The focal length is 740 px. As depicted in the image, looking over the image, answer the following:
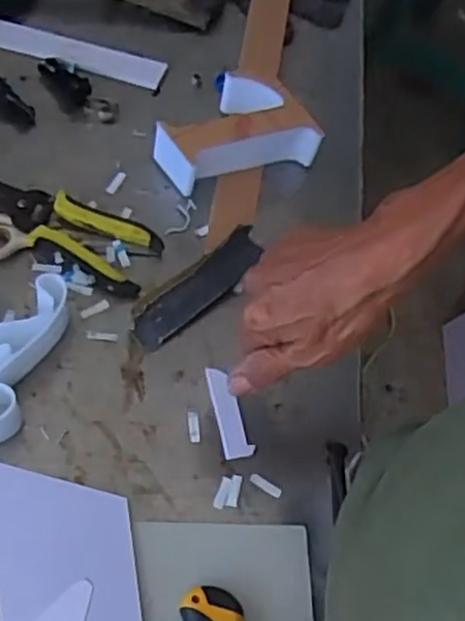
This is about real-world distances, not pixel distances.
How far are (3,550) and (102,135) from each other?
39.6 centimetres

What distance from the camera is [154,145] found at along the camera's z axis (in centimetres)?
70.4

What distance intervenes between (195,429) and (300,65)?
16.58 inches

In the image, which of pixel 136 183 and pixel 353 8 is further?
pixel 353 8

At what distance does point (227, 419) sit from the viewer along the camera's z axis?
0.58 m

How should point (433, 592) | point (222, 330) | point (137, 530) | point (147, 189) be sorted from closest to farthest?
point (433, 592) < point (137, 530) < point (222, 330) < point (147, 189)

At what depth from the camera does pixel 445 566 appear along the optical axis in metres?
0.31

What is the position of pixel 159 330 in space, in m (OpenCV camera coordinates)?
(-0.061, 0.018, 0.614)

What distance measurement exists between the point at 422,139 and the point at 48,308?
1.59 metres

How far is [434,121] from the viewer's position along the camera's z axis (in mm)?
1967

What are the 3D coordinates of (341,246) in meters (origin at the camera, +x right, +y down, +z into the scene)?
(0.061, -0.034, 0.462)

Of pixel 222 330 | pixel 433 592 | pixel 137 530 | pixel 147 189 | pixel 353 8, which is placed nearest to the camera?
pixel 433 592

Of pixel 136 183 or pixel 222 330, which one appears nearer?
pixel 222 330

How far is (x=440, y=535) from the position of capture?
319 millimetres

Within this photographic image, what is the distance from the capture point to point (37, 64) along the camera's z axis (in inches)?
29.23

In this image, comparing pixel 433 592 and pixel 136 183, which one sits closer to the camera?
pixel 433 592

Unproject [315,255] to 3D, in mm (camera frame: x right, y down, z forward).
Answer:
(48, -31, 473)

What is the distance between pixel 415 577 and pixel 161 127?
18.17 inches

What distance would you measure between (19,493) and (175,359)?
167 millimetres

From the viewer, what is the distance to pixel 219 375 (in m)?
0.59

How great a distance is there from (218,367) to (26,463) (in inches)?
6.69

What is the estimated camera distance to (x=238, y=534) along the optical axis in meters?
0.53

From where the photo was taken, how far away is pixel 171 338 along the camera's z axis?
61.3 cm
